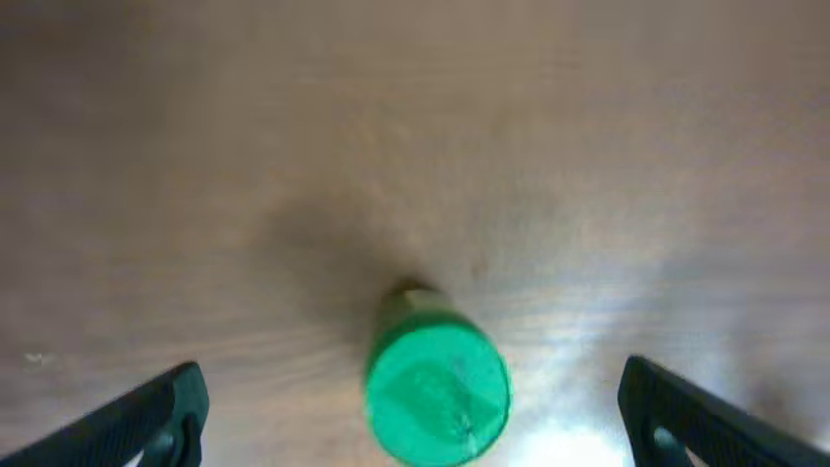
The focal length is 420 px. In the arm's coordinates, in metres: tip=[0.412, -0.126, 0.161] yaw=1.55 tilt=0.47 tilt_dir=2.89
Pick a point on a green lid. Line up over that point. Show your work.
Green lid: at (436, 395)
Where the gripper would land: (383, 287)
Gap right in the picture ~ 0.021 m
Gap up in the picture ~ -0.037 m
Picture right, in the arm's axes = (cos(yaw), sin(yaw)) = (cos(1.55), sin(1.55)) = (0.021, 1.000)
Picture up, in the arm's axes = (-sin(yaw), cos(yaw)) = (-1.000, 0.021)
Move = gap right * picture right + gap up * picture up = 0.021 * (0.021, 1.000) + (-0.037) * (-1.000, 0.021) = (0.037, 0.020) m
Target = tip + move = (0.412, -0.126) + (0.037, 0.020) = (0.449, -0.106) m
Length of the move = sqrt(0.037**2 + 0.020**2) = 0.042 m
Lined up already (within 0.02 m)? 0.042 >= 0.02, so no
